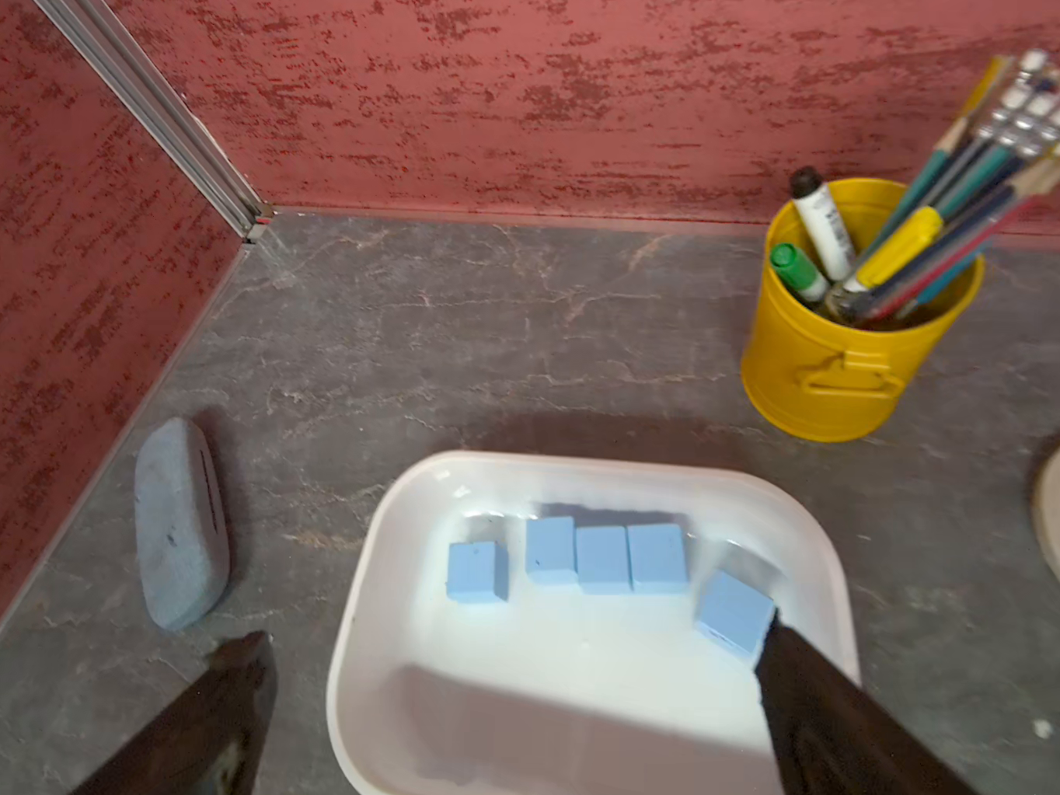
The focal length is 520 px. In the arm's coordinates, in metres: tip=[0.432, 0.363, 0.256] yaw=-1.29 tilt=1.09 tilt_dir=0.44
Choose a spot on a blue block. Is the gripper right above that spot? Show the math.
Blue block: pixel (734, 612)
Where the gripper would land: (635, 727)
Error right in the picture ≈ 0.058 m
Error up in the picture ≈ 0.046 m
Picture right, in the arm's axes = (cos(yaw), sin(yaw)) = (cos(-1.29), sin(-1.29)) = (0.277, -0.961)
Picture up, in the arm's axes = (-sin(yaw), cos(yaw)) = (0.961, 0.277)
Move = error right · picture right + error up · picture up = 0.058 · (0.277, -0.961) + 0.046 · (0.961, 0.277) = (0.060, -0.043) m
New position = tip + move = (0.432, 0.363) + (0.060, -0.043) = (0.492, 0.320) m
Length of the move = √(0.060² + (-0.043)²) = 0.074 m
Lined up (within 0.02 m)? 0.074 ≥ 0.02, so no
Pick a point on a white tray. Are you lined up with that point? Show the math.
White tray: pixel (553, 716)
Where the gripper would land: (635, 727)
Error right in the picture ≈ -0.044 m
Error up in the picture ≈ 0.005 m
Picture right, in the arm's axes = (cos(yaw), sin(yaw)) = (cos(-1.29), sin(-1.29)) = (0.277, -0.961)
Picture up, in the arm's axes = (-sin(yaw), cos(yaw)) = (0.961, 0.277)
Move = error right · picture right + error up · picture up = -0.044 · (0.277, -0.961) + 0.005 · (0.961, 0.277) = (-0.007, 0.044) m
New position = tip + move = (0.432, 0.363) + (-0.007, 0.044) = (0.425, 0.407) m
Length of the move = √((-0.007)² + 0.044²) = 0.045 m
Lined up (within 0.02 m)? 0.045 ≥ 0.02, so no
